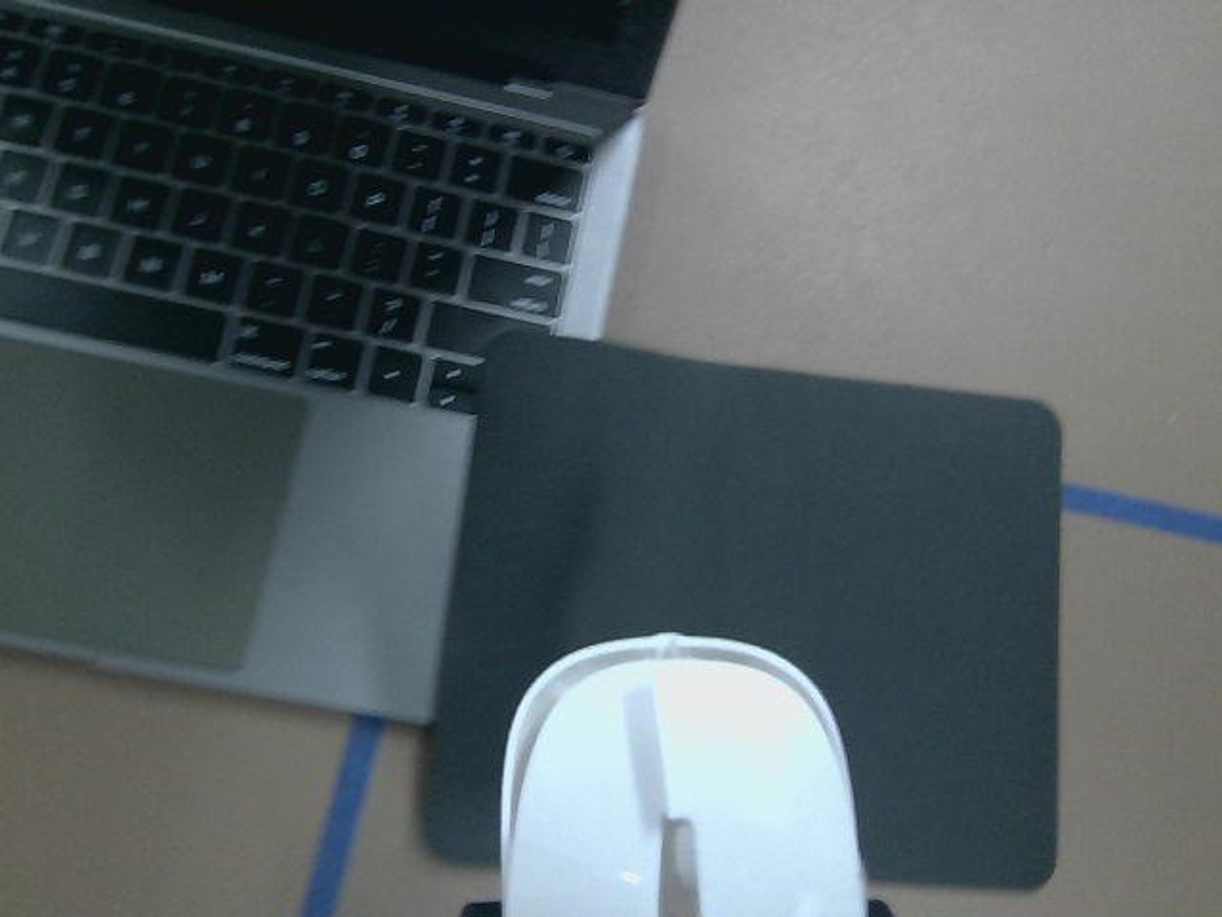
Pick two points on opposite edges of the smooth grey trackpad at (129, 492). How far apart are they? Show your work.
Physical size ≈ 8.7 cm
Opposite edges: (98, 651), (154, 370)
Size in pixels = sqrt((154 - 98)^2 + (651 - 370)^2) = 287 px
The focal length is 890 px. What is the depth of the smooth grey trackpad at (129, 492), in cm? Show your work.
Distance = focal length * physical size / size in pixels = 890 * 8.7 / 287 = 27.0 cm
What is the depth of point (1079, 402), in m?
0.323
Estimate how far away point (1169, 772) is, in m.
0.305
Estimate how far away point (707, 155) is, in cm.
32.0
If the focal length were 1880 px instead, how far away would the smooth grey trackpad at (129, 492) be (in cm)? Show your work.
Distance = focal length * physical size / size in pixels = 1880 * 8.7 / 287 = 57.0 cm
